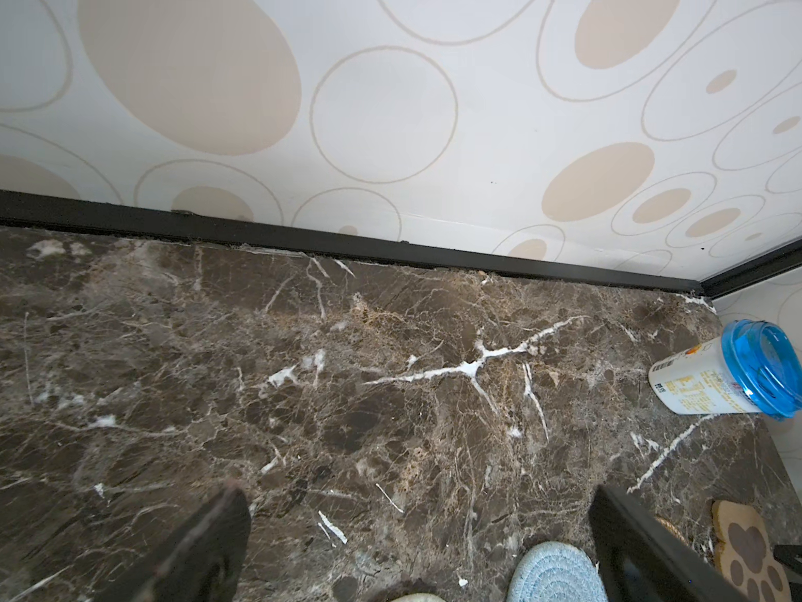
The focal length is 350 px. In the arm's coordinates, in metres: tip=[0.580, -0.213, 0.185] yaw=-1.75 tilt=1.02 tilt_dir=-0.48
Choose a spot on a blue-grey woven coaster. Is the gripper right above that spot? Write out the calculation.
Blue-grey woven coaster: at (557, 589)
Going straight down, the gripper lands at: (313, 505)
Error right in the picture ≈ 0.194 m
Error up in the picture ≈ -0.057 m
Picture right, in the arm's axes = (cos(yaw), sin(yaw)) = (cos(-1.75), sin(-1.75)) = (-0.178, -0.984)
Picture up, in the arm's axes = (-sin(yaw), cos(yaw)) = (0.984, -0.178)
Move = error right * picture right + error up * picture up = 0.194 * (-0.178, -0.984) + (-0.057) * (0.984, -0.178) = (-0.091, -0.181) m
New position = tip + move = (0.580, -0.213) + (-0.091, -0.181) = (0.489, -0.394) m
Distance to move = sqrt((-0.091)^2 + (-0.181)^2) = 0.203 m
Lined up (within 0.02 m)? 0.203 >= 0.02, so no
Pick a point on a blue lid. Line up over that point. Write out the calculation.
Blue lid: at (757, 350)
Going straight down, the gripper lands at: (313, 505)
Error right in the picture ≈ 0.383 m
Error up in the picture ≈ 0.120 m
Picture right, in the arm's axes = (cos(yaw), sin(yaw)) = (cos(-1.75), sin(-1.75)) = (-0.178, -0.984)
Picture up, in the arm's axes = (-sin(yaw), cos(yaw)) = (0.984, -0.178)
Move = error right * picture right + error up * picture up = 0.383 * (-0.178, -0.984) + 0.120 * (0.984, -0.178) = (0.050, -0.398) m
New position = tip + move = (0.580, -0.213) + (0.050, -0.398) = (0.630, -0.611) m
Distance to move = sqrt(0.050^2 + (-0.398)^2) = 0.401 m
Lined up before moving (within 0.02 m)? 0.401 >= 0.02, so no
